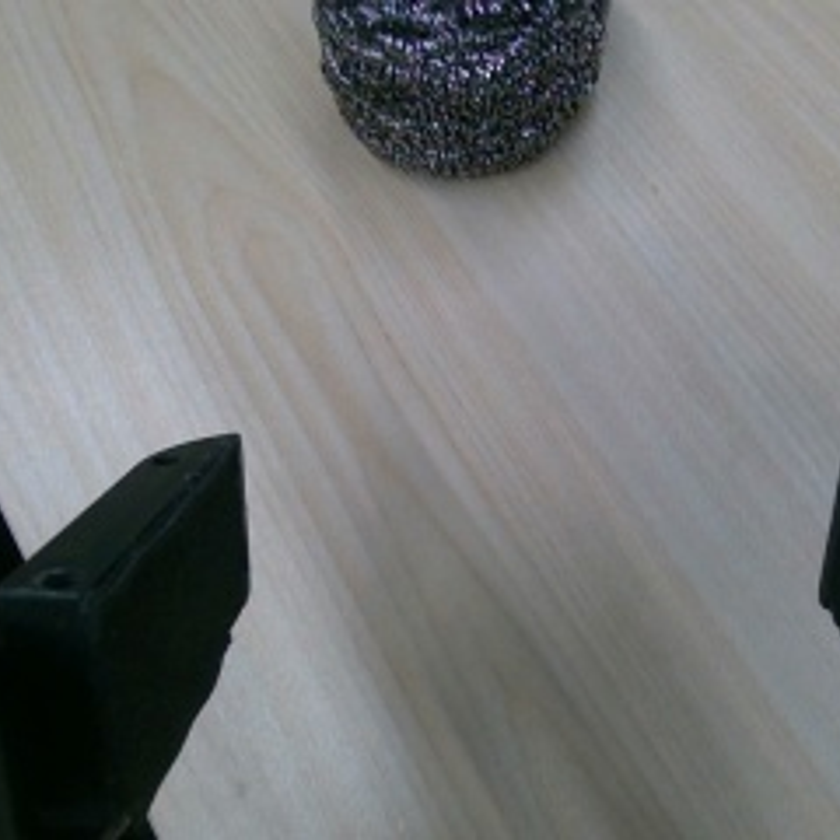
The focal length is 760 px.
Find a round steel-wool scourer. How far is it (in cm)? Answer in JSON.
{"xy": [460, 78], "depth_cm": 13.6}
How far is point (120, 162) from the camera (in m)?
0.17
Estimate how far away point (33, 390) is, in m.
0.15
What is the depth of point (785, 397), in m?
0.15
